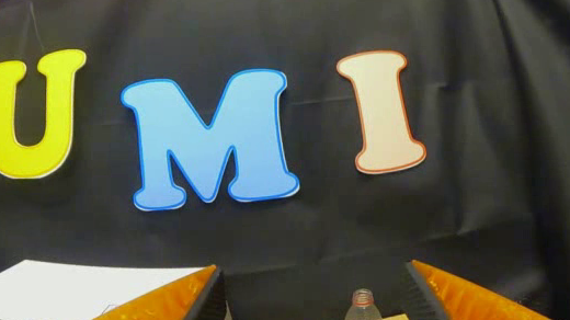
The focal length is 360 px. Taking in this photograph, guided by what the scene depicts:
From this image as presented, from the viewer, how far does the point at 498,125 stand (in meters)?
0.703

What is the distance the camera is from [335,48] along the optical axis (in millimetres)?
733

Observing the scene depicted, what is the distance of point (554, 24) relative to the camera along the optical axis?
21.60 inches

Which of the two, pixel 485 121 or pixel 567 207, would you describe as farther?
pixel 485 121

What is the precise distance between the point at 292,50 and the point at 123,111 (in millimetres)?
391

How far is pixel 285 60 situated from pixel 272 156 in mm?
232

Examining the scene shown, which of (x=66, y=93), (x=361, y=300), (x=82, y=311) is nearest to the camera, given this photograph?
(x=82, y=311)

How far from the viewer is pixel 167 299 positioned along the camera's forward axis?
12.2 centimetres

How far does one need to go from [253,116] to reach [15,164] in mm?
559

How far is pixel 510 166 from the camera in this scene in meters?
0.691

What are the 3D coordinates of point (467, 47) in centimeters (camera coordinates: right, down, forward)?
(45.0, -30.6, 73.6)

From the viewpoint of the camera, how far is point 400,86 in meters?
0.745

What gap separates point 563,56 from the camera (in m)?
0.543

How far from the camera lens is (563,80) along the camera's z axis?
1.809 feet

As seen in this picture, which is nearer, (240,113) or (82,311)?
(82,311)

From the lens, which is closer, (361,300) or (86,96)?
(361,300)

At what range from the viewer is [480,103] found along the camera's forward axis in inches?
28.50

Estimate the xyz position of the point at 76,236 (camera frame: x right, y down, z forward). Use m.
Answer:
(-0.457, 0.201, 0.653)

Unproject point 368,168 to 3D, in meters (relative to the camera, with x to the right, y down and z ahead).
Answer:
(0.178, 0.022, 0.732)

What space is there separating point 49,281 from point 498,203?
3.043ft

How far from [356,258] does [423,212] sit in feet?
0.622

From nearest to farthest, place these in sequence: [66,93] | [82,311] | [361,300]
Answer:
[82,311] < [361,300] < [66,93]

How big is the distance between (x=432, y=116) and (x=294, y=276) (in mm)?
505
